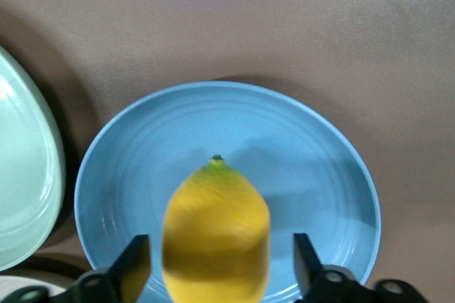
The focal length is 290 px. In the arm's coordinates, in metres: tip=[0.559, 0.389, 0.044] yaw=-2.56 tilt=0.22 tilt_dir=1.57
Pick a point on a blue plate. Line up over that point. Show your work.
Blue plate: at (313, 180)
Spot straight below the gripper: (222, 242)
Gap right in the image ≈ 0.052 m
Gap up in the image ≈ 0.027 m
Image right, in the arm's axes = (cos(yaw), sin(yaw)) = (cos(-2.56), sin(-2.56)) = (-0.836, -0.549)
Image up, in the arm's axes = (-sin(yaw), cos(yaw)) = (0.549, -0.836)
Move = gap right × image right + gap up × image up = 0.052 × (-0.836, -0.549) + 0.027 × (0.549, -0.836) = (-0.029, -0.051) m
Goal = tip + move = (0.559, 0.389) + (-0.029, -0.051) = (0.530, 0.338) m
Distance to move = √((-0.029)² + (-0.051)²) = 0.059 m
Lined up before the move (within 0.02 m)? 0.059 ≥ 0.02, so no
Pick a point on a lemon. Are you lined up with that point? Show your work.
Lemon: at (215, 247)
Spot straight below the gripper: (222, 242)
Gap right in the image ≈ 0.000 m
Gap up in the image ≈ 0.011 m
Image right, in the arm's axes = (cos(yaw), sin(yaw)) = (cos(-2.56), sin(-2.56)) = (-0.836, -0.549)
Image up, in the arm's axes = (-sin(yaw), cos(yaw)) = (0.549, -0.836)
Move = gap right × image right + gap up × image up = 0.000 × (-0.836, -0.549) + 0.011 × (0.549, -0.836) = (0.006, -0.009) m
Goal = tip + move = (0.559, 0.389) + (0.006, -0.009) = (0.565, 0.380) m
Distance to move = √(0.006² + (-0.009)²) = 0.011 m
Lined up (within 0.02 m)? 0.011 < 0.02, so yes
